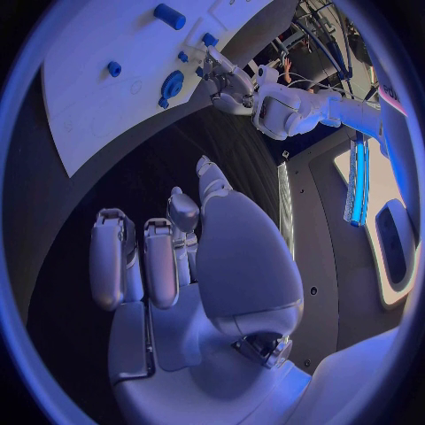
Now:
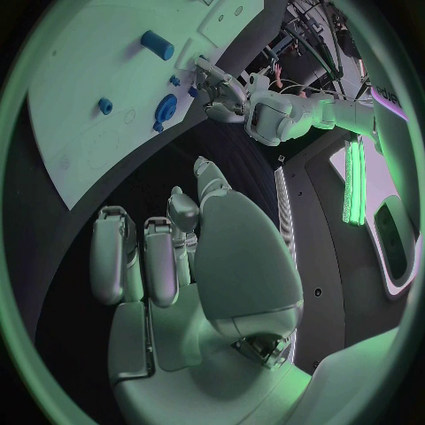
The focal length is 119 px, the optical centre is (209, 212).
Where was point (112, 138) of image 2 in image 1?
[117, 106]
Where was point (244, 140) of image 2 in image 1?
[250, 132]
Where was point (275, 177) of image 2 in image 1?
[278, 172]
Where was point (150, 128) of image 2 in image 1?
[156, 103]
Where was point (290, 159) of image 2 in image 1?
[295, 156]
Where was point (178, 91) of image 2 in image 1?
[185, 68]
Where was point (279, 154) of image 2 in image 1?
[283, 150]
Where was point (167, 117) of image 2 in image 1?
[173, 93]
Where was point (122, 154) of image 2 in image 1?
[126, 126]
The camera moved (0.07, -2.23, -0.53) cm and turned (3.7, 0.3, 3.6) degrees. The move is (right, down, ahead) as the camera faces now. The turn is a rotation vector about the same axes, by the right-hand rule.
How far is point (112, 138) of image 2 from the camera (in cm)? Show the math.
In image 1: (117, 106)
Lens distortion: too large to triangulate
Estimated depth ≈ 14.4 cm
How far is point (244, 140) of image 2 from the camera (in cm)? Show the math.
In image 1: (250, 132)
Lens distortion: too large to triangulate
Estimated depth ≈ 192.8 cm
